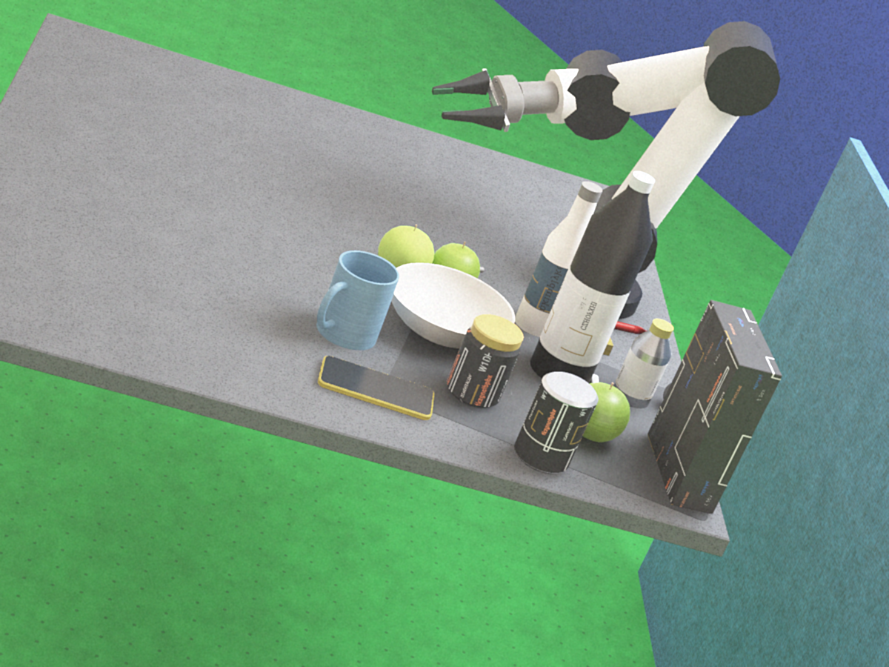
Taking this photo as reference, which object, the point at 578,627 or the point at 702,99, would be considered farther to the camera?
the point at 578,627

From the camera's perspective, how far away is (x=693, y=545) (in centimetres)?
221.7

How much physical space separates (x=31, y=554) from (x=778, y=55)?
3111mm

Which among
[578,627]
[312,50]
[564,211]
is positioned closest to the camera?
[564,211]

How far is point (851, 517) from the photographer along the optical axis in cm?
263.6

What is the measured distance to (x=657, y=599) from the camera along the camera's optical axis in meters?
3.365

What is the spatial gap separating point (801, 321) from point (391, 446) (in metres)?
1.151

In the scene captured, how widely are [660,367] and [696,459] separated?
225 mm

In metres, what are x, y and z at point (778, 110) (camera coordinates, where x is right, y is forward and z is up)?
(1.001, 5.273, 0.669)

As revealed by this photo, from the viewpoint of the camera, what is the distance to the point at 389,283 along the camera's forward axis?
2270 mm

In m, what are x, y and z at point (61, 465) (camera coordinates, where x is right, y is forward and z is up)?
(-0.695, 3.191, -0.240)

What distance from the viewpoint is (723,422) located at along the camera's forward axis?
7.146 ft

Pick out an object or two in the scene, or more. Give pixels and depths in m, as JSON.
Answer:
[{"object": "bottle", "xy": [597, 284], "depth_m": 2.327}, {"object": "mug", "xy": [357, 300], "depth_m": 2.267}]

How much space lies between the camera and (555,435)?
216.8 cm

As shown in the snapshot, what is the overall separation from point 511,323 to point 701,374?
0.826 ft

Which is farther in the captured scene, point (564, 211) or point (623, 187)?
point (564, 211)

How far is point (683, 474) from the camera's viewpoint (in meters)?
2.220

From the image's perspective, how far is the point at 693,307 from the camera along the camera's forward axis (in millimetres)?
4697
